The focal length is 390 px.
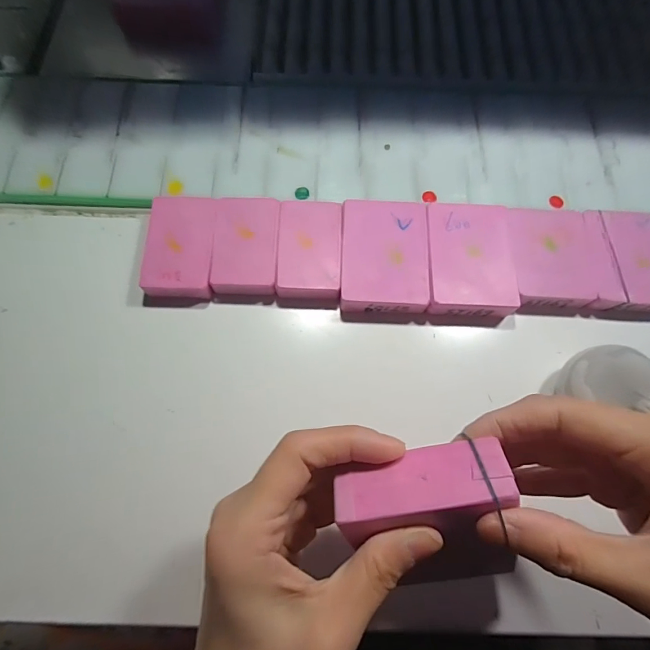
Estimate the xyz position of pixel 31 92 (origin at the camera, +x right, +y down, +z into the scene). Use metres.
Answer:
(-0.235, -0.187, 0.315)

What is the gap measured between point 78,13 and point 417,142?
32.2 centimetres

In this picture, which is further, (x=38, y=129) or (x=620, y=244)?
(x=38, y=129)

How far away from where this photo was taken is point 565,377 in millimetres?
239

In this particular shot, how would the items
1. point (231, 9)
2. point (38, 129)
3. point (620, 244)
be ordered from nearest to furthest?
point (620, 244) < point (38, 129) < point (231, 9)

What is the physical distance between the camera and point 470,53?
35.6 cm

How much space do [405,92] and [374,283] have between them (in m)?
0.187

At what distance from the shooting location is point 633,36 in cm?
36.4

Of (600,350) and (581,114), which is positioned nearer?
(600,350)

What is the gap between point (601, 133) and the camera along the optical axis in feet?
1.051

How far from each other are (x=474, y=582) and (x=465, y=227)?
0.723ft

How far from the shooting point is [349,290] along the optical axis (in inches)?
10.14

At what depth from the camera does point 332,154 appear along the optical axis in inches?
12.02

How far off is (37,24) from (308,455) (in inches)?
17.56

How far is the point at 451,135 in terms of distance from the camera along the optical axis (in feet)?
1.023

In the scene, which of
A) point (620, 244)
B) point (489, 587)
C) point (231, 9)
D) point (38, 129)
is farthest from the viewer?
point (231, 9)

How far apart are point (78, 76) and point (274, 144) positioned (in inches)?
7.11

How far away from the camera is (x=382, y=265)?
263 mm

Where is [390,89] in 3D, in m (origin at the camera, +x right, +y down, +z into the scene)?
(0.055, -0.199, 0.332)

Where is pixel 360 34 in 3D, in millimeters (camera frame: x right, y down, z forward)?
(33, -267, 361)

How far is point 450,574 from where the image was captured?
180mm

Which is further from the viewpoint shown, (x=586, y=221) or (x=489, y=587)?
(x=586, y=221)

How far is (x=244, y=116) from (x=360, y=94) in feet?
0.318
